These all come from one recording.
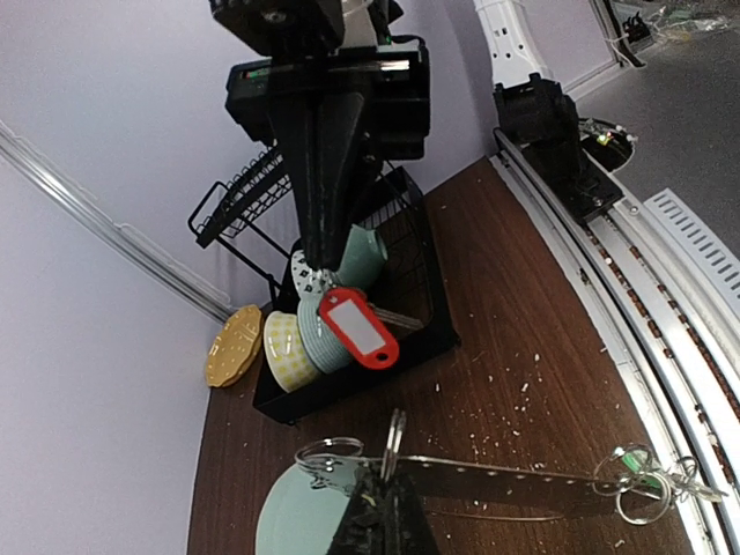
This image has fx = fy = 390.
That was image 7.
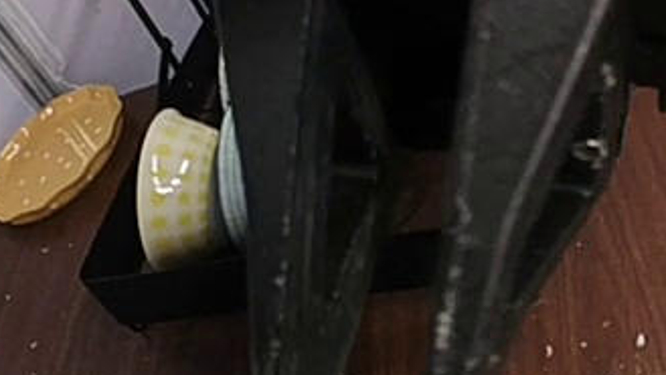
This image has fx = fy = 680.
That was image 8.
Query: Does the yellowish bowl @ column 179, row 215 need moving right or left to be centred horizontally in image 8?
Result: Right.
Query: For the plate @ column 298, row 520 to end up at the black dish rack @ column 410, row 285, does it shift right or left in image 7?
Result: Right.
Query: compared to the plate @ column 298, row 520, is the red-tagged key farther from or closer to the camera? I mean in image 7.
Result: Closer.
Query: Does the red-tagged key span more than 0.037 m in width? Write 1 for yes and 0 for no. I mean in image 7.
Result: 0
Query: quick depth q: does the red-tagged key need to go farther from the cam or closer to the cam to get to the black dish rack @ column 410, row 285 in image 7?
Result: Farther.
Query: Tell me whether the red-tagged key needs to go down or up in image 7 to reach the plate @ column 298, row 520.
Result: Down.
